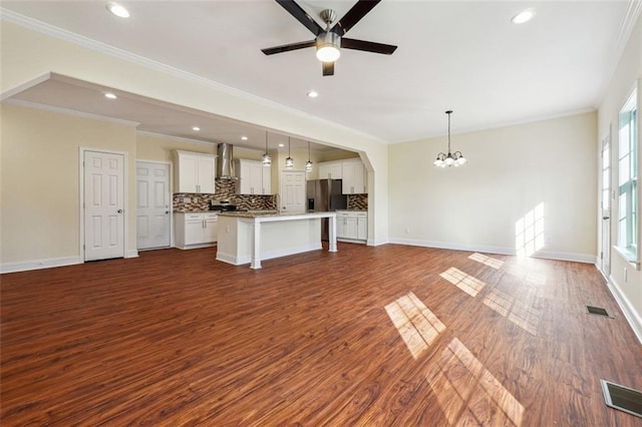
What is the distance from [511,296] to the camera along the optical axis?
3.38 metres

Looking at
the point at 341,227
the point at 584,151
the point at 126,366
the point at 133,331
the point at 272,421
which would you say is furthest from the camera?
the point at 341,227

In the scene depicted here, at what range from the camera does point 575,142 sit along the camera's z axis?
5.09 metres

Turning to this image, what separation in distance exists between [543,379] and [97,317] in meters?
3.88

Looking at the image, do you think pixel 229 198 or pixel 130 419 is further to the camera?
pixel 229 198

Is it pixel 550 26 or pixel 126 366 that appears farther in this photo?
pixel 550 26

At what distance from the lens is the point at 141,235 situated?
665 centimetres

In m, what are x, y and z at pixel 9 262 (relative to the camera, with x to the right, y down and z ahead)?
(-5.08, 0.79, 4.46)

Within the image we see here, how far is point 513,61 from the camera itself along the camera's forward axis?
3197 millimetres

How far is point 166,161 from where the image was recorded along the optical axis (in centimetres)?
691

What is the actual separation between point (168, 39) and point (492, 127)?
6165 millimetres

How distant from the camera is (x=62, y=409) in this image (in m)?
1.54

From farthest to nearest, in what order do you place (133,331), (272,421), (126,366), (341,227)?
1. (341,227)
2. (133,331)
3. (126,366)
4. (272,421)

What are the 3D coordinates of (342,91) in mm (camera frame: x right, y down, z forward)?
(321, -1812, 4066)

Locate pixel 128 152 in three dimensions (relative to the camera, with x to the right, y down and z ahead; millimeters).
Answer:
(-4047, -1279, 5762)

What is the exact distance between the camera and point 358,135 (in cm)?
648

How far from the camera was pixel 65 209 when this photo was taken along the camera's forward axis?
500 cm

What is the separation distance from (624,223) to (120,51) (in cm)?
592

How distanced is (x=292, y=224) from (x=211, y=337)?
3866 millimetres

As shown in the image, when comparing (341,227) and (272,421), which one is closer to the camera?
(272,421)

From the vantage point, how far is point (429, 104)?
181 inches

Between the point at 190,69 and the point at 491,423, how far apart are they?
4.25 meters

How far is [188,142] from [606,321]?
8345 mm
